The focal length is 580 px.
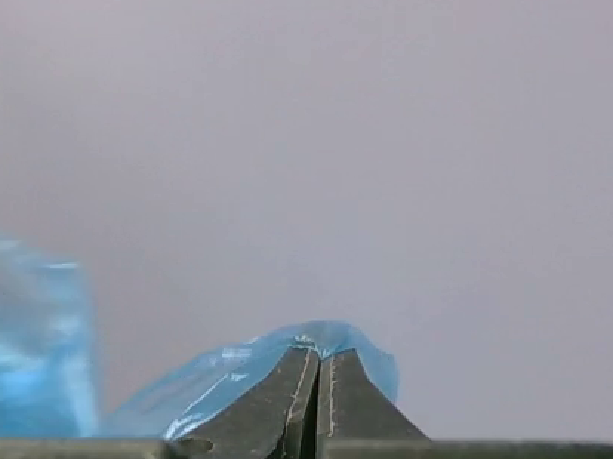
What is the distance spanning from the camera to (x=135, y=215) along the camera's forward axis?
585mm

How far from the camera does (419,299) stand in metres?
0.486

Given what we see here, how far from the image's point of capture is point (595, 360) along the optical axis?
0.434 meters

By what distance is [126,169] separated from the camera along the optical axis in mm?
586

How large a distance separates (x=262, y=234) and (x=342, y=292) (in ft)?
0.299

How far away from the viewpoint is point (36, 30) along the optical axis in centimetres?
61.2

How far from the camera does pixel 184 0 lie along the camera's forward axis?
543 millimetres

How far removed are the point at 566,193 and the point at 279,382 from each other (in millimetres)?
386

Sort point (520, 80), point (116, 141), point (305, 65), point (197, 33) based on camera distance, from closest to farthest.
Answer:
1. point (520, 80)
2. point (305, 65)
3. point (197, 33)
4. point (116, 141)

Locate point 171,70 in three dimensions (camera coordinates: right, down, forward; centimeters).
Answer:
(-12.4, -14.6, 55.7)

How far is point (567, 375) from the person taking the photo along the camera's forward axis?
44.3 cm

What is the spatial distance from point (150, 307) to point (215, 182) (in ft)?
0.473

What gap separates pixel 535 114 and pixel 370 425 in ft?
1.319

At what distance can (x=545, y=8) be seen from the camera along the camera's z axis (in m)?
0.416

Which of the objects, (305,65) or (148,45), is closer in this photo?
(305,65)

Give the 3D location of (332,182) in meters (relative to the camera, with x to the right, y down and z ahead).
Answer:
(0.023, -0.040, 0.507)

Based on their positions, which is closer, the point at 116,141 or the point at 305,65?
the point at 305,65

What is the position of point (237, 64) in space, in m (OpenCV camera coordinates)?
(-0.060, -0.145, 0.529)

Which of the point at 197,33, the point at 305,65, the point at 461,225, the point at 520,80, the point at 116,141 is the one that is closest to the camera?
the point at 520,80

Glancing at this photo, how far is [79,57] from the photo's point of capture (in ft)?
1.953

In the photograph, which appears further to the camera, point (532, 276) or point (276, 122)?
point (276, 122)

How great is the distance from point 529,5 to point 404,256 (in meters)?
0.213

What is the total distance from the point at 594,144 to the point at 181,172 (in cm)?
35.9
